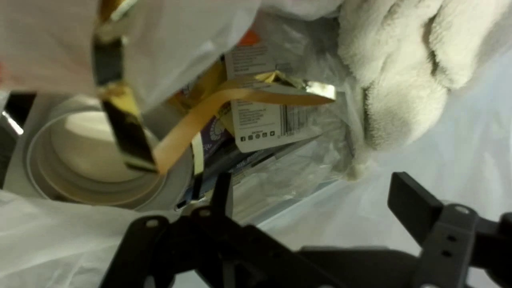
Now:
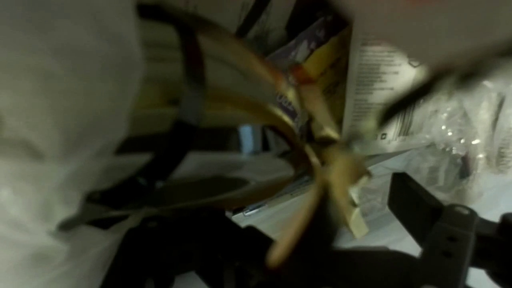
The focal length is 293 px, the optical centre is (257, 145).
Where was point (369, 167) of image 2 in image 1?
[280, 158]
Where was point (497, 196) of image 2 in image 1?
[398, 168]
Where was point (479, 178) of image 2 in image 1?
[364, 156]
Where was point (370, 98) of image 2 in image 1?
[251, 107]
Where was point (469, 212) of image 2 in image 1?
on the gripper
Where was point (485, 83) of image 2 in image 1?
[344, 82]
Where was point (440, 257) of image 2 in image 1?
on the gripper
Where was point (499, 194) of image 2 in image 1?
[399, 167]
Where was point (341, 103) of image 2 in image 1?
[232, 113]
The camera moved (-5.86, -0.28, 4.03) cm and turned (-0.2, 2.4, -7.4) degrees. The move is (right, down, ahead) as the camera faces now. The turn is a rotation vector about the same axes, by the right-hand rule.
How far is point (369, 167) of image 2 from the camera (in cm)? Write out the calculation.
In image 1: (280, 158)
Lens distortion: small
Corrected for the turn = (280, 158) rotated by (0.2, -2.4, 7.4) degrees = (266, 159)
Shift in x = 266 - 369 = -103 px
Pixels from centre = 266 - 257 = 9 px
Depth = (focal length × move right - pixels from centre × move ahead) / shift = (293 × (-5.86) - 9 × 4.03) / (-103) = (-1716.98 - 36.27) / (-103) = -1753.25 / (-103) = 17.0 cm
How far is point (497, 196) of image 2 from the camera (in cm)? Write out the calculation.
In image 1: (398, 168)
Lens distortion: small
Corrected for the turn = (398, 168) rotated by (0.2, -2.4, 7.4) degrees = (379, 183)
Shift in x = 379 - 497 = -118 px
Pixels from centre = 379 - 257 = 122 px
Depth = (focal length × move right - pixels from centre × move ahead) / shift = (293 × (-5.86) - 122 × 4.03) / (-118) = (-1716.98 - 491.66) / (-118) = -2208.64 / (-118) = 18.7 cm
